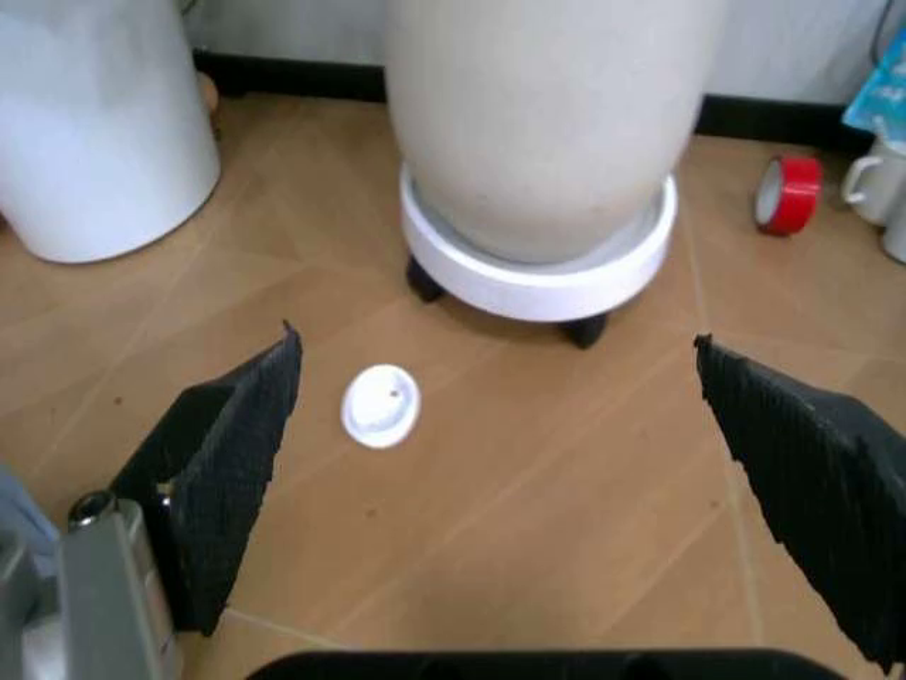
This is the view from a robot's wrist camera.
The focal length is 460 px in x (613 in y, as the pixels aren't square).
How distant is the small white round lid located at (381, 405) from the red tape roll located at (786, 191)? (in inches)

26.1 in

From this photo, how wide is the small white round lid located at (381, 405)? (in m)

0.095 m

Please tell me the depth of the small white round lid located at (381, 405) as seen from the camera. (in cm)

57.9 cm

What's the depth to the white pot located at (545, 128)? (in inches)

17.3 in

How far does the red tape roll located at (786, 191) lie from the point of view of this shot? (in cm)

69.9 cm

